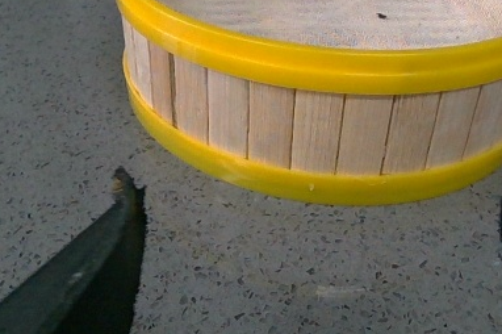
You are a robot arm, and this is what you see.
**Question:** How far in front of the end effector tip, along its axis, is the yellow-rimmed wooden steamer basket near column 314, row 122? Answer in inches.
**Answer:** 3.3 inches.

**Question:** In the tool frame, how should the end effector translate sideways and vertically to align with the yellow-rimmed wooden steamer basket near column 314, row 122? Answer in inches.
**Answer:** 0.3 inches to the right, then 1.3 inches down.

